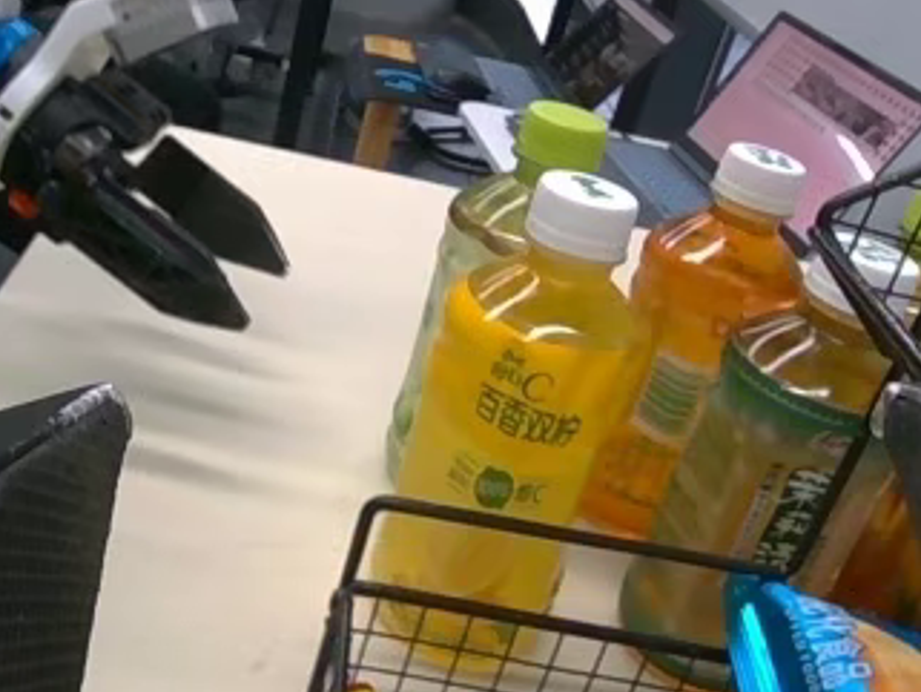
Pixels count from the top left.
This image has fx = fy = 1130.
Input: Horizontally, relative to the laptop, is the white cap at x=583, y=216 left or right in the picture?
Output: left
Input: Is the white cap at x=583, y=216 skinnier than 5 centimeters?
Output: yep
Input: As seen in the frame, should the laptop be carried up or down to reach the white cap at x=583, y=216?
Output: down
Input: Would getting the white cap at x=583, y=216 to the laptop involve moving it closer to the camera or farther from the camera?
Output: farther
